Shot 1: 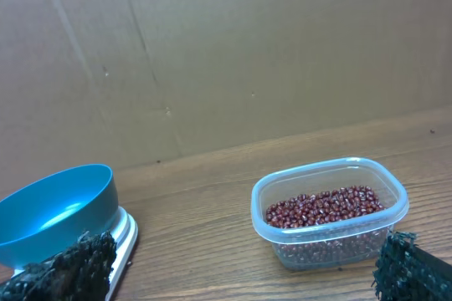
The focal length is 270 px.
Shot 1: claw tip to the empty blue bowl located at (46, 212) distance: 439 millimetres
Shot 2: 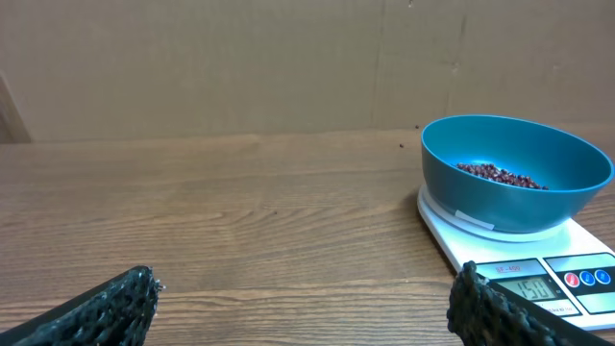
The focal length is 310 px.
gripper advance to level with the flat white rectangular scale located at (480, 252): 163 millimetres
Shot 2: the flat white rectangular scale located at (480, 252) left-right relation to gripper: right
